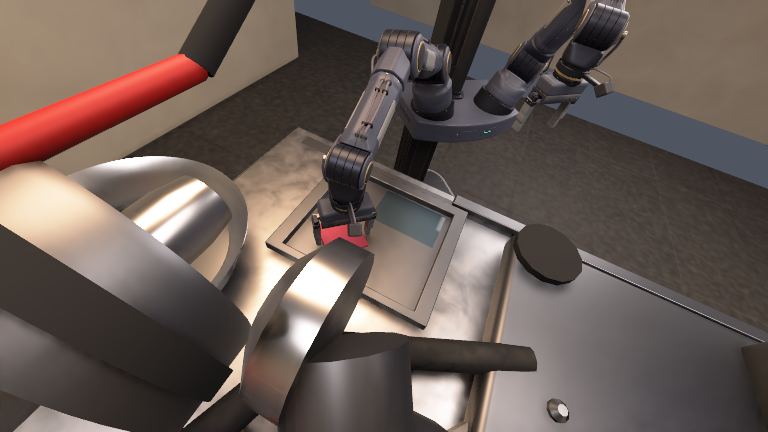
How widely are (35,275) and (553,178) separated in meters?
2.756

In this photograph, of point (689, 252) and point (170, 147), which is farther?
point (689, 252)

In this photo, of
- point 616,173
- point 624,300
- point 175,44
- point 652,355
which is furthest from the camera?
point 616,173

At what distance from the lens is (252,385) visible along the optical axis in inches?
11.48

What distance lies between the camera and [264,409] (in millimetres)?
298

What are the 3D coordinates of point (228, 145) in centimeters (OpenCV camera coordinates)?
(-110.8, -50.2, 202.7)

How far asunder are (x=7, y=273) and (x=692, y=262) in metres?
3.059

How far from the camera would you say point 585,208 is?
220.6 centimetres

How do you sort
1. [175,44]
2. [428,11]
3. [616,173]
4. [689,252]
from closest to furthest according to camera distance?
1. [175,44]
2. [689,252]
3. [616,173]
4. [428,11]

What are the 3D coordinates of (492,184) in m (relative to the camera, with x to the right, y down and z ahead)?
(0.842, -0.244, 2.208)

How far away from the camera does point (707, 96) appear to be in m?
3.289

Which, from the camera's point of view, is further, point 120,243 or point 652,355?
point 652,355

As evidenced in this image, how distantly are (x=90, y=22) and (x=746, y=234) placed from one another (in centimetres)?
462.7

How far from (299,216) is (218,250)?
190 millimetres

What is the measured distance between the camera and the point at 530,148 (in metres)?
2.579

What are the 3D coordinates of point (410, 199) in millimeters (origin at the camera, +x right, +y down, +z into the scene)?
(76, -47, 812)

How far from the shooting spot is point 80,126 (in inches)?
6.43

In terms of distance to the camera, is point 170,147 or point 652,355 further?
point 170,147

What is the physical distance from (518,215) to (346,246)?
1.961m

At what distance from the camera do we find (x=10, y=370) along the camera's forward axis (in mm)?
121

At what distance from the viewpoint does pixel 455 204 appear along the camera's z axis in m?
0.820

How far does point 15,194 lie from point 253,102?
2579 millimetres

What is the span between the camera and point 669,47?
3.149 meters
